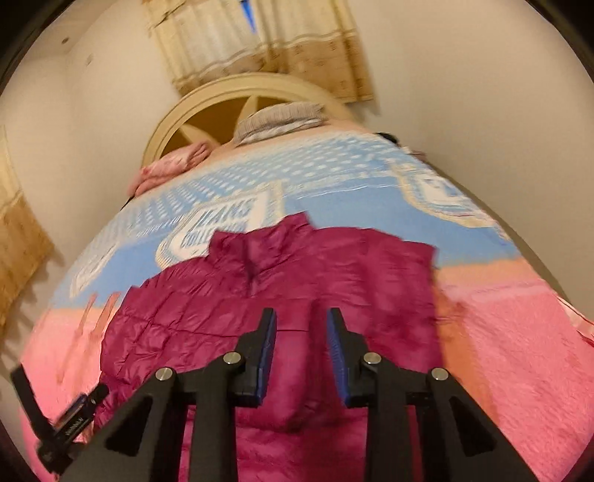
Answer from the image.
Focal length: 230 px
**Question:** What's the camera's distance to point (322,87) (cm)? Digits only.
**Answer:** 131.6

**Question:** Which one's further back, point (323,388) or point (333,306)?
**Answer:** point (333,306)

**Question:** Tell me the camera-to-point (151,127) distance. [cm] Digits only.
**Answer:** 140.0

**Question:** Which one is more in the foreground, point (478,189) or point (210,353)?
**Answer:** point (210,353)

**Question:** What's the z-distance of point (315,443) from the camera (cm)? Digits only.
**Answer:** 13.1

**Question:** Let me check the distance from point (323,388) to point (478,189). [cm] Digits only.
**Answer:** 162.0

